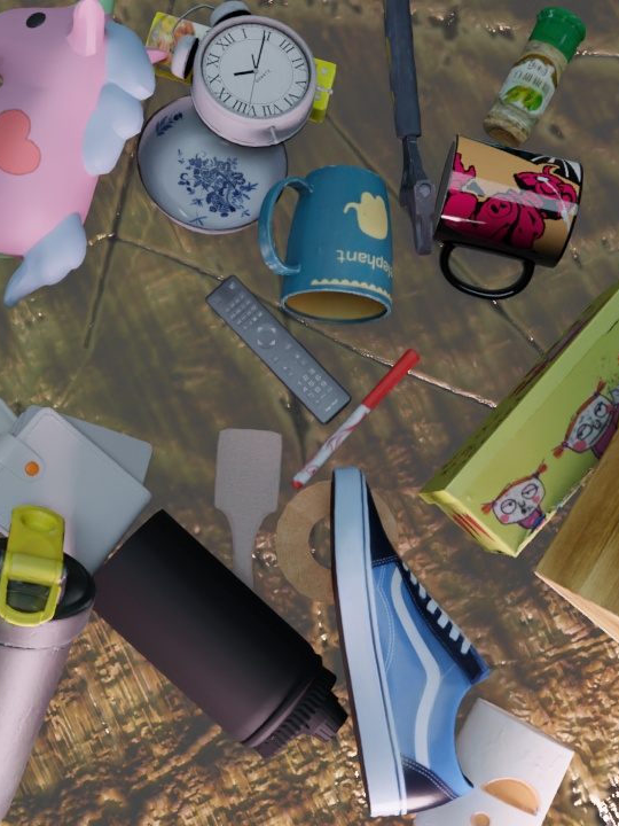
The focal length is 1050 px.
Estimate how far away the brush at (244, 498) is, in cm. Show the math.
Edge pixels: (259, 429), (249, 587)
Real size across the view ≈ 12.1 cm
Size in pixels = √((259 - 249)² + (587 - 429)²) = 158 px
Depth = focal length × real size / size in pixels = 1050 × 12.1 / 158 = 80.4 cm
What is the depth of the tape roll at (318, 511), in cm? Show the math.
Edge pixels: (284, 578), (375, 492)
Real size across the view ≈ 9.6 cm
Size in pixels = √((375 - 284)² + (578 - 492)²) = 125 px
Depth = focal length × real size / size in pixels = 1050 × 9.6 / 125 = 80.6 cm
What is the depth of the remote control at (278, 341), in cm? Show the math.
Edge pixels: (217, 286), (339, 413)
Real size across the view ≈ 13.7 cm
Size in pixels = √((339 - 217)² + (413 - 286)²) = 176 px
Depth = focal length × real size / size in pixels = 1050 × 13.7 / 176 = 81.7 cm
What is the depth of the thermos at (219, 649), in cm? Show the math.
Edge pixels: (118, 548), (327, 741)
Real size across the view ≈ 20.5 cm
Size in pixels = √((327 - 118)² + (741 - 548)²) = 284 px
Depth = focal length × real size / size in pixels = 1050 × 20.5 / 284 = 75.8 cm
